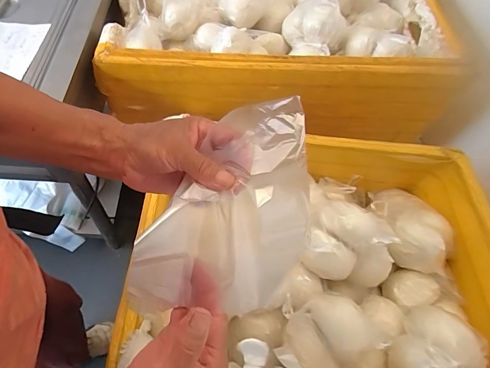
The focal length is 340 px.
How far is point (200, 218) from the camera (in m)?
0.251
